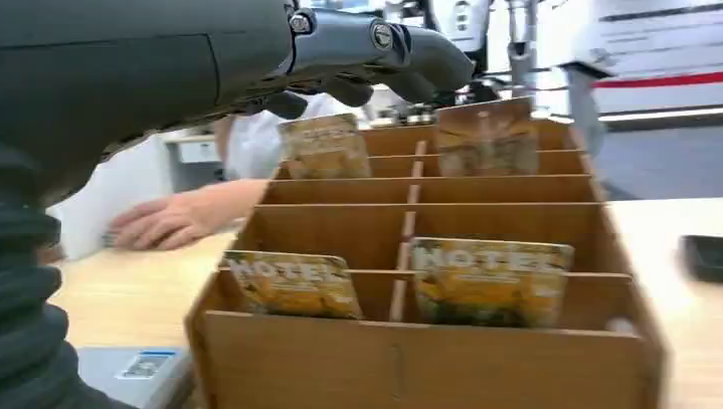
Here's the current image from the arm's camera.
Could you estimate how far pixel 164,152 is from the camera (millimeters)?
599 mm

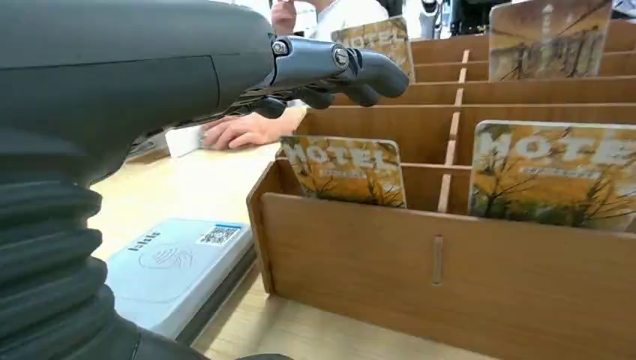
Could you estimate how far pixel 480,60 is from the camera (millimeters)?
216 mm

